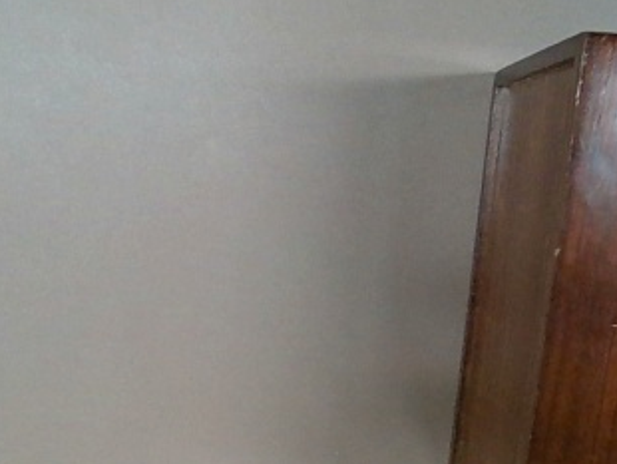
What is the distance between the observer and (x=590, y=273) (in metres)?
0.419

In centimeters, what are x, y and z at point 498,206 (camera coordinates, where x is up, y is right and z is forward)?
(1.7, 13.7, 56.6)

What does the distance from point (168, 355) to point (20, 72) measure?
0.846 ft

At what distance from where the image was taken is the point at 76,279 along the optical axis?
63.9cm

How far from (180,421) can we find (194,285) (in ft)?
0.392

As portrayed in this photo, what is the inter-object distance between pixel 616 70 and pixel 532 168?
92 millimetres

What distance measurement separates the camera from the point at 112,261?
0.637 m

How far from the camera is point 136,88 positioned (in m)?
0.624

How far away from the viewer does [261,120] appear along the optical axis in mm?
625

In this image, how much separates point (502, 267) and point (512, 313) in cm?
5.1

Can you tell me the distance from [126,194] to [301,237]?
0.484 ft

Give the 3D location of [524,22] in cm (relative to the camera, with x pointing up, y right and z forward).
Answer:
(15.8, 16.5, 61.4)

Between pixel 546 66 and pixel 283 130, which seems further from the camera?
pixel 283 130

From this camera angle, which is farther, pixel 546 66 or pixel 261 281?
pixel 261 281

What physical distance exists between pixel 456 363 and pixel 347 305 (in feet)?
0.340

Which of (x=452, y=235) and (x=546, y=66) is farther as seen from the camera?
(x=452, y=235)

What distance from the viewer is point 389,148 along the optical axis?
2.051ft

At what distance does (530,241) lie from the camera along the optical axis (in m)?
0.474

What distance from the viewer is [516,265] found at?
50.0 centimetres

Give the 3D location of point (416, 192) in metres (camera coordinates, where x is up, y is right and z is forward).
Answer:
(0.030, 0.086, 0.628)

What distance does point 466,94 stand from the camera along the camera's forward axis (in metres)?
0.620
